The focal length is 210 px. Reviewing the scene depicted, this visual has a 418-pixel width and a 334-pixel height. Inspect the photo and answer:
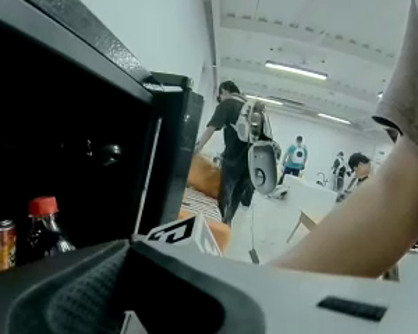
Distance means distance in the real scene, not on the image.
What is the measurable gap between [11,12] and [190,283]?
12.0cm

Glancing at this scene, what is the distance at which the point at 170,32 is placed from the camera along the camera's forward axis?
139.3cm

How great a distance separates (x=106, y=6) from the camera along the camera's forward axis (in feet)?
1.96

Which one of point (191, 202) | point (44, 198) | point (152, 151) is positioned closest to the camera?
point (44, 198)

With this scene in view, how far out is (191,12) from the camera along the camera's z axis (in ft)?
6.08

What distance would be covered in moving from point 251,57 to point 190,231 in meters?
4.63

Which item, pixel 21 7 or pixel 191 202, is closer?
pixel 21 7

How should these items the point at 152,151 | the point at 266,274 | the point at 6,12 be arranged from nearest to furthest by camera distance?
the point at 6,12, the point at 266,274, the point at 152,151

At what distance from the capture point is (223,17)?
290.4cm

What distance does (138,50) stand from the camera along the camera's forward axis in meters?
0.97

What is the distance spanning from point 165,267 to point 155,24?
4.514 feet

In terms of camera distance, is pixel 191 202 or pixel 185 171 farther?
pixel 191 202

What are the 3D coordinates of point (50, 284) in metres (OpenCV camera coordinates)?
(-0.050, 0.043, 0.054)

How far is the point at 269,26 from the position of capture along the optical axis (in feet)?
9.61

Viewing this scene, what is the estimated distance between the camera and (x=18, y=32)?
1.81 inches

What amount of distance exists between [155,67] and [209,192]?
156.3 centimetres

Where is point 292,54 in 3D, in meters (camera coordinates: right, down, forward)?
(1.643, -1.987, 3.733)

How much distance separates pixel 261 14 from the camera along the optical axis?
108.28 inches

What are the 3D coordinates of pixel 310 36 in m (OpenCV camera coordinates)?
(1.653, -1.868, 2.938)

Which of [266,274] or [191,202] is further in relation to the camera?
[191,202]

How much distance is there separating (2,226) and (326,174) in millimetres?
5954

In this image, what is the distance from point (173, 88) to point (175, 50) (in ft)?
5.21

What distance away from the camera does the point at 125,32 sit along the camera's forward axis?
2.608 feet
